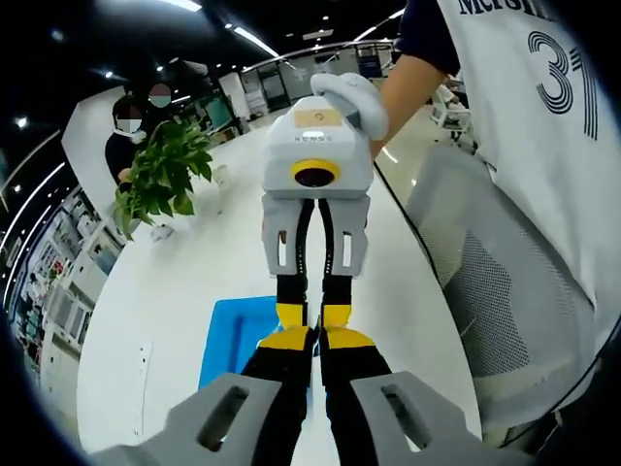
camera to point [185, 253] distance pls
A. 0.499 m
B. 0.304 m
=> A
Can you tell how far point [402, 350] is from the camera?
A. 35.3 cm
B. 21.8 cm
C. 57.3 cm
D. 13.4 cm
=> B
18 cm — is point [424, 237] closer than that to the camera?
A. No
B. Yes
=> A
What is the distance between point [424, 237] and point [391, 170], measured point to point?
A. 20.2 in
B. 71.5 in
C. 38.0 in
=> B
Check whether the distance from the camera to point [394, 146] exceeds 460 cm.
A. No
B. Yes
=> A
